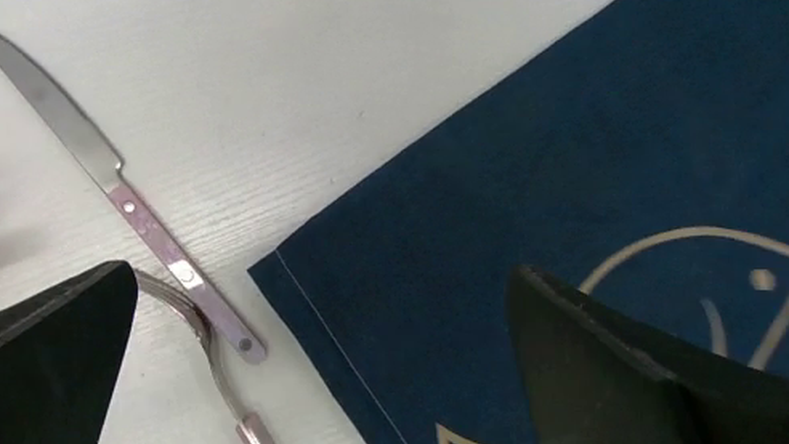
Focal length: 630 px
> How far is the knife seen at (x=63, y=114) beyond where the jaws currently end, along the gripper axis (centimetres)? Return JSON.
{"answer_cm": 15.0}
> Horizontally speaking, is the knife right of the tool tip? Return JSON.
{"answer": false}
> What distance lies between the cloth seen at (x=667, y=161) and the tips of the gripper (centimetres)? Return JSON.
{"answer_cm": 26.1}
